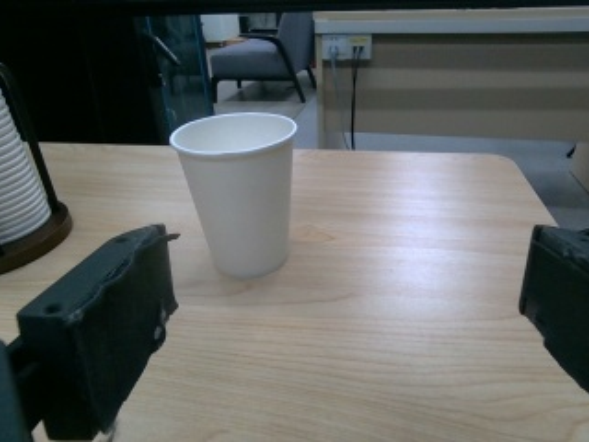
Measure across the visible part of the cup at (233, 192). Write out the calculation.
Physical span ≈ 11.0 cm
Endpoints: (233, 113), (233, 277)
Apparent span = 277 - 113 = 164 px
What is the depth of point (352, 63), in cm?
140.5
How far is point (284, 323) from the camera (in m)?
0.226
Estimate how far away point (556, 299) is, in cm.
7.9
